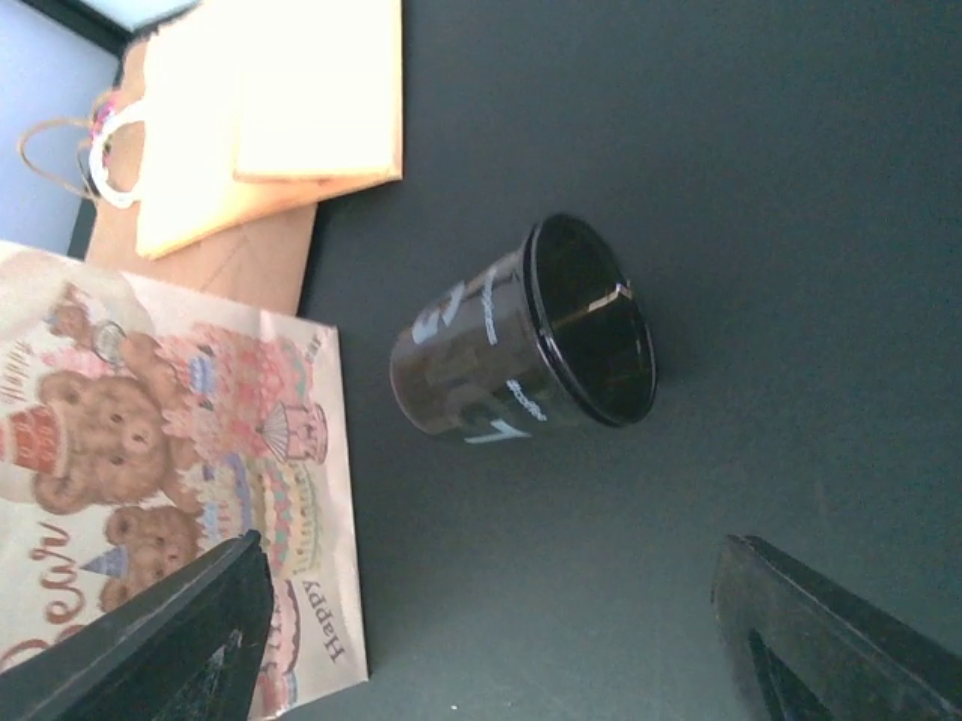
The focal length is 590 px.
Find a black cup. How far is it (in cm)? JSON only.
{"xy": [532, 346], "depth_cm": 21.3}
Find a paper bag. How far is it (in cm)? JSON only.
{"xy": [172, 416], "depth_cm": 27.1}
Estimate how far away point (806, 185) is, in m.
0.246
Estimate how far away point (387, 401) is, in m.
0.351
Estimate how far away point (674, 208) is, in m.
0.276
